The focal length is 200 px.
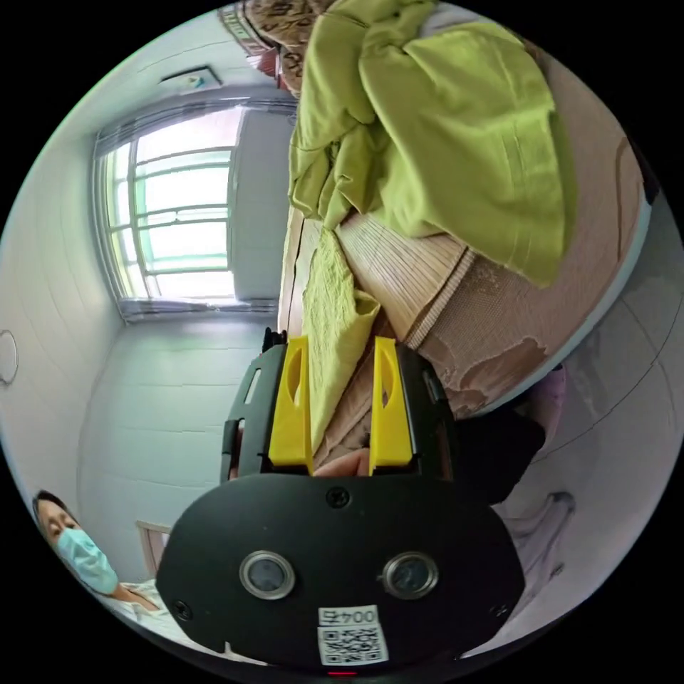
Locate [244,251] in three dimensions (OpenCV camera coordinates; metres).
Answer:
(-1.551, -1.505, 2.663)

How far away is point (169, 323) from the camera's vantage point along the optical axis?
2.790 meters

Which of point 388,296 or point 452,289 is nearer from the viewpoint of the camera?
point 452,289

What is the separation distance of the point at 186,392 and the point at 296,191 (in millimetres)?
2876

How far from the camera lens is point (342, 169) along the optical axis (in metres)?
0.199

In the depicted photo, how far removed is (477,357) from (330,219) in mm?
404

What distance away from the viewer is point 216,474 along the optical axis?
1700mm

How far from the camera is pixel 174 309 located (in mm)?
2823

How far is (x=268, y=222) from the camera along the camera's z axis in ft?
8.020

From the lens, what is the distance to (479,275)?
0.141 meters

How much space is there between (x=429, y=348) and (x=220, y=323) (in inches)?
147.13

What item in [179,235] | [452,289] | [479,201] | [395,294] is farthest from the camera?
[179,235]

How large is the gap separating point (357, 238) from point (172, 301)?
3962mm

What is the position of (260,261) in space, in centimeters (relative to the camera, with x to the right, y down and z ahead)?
(-133.6, -140.3, 285.5)

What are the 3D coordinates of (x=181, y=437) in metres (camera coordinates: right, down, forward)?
(-1.979, 1.077, 1.800)

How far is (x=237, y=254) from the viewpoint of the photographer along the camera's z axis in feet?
8.737

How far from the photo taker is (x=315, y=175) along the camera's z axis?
341mm

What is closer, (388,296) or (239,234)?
(388,296)

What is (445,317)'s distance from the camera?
6.99 inches

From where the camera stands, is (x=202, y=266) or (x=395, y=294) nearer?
(x=395, y=294)

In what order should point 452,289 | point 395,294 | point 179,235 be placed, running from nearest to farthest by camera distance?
point 452,289
point 395,294
point 179,235

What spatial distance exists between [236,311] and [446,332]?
3782mm

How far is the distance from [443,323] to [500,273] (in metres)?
0.074
